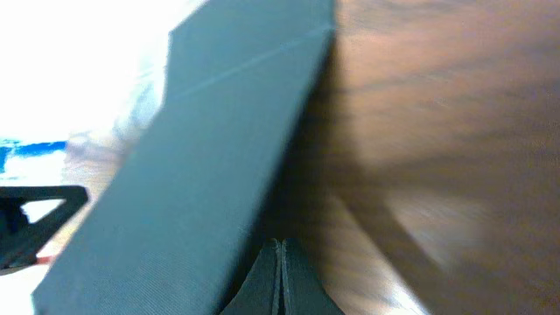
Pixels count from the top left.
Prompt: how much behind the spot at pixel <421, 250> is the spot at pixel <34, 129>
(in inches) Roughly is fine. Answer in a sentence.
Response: The gap is 27 inches.

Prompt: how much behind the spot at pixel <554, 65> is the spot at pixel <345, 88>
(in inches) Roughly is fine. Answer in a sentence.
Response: The gap is 2 inches.

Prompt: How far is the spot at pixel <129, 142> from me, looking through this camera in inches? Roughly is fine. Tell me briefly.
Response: 14 inches, roughly.

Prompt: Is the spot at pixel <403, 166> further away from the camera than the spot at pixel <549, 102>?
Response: yes

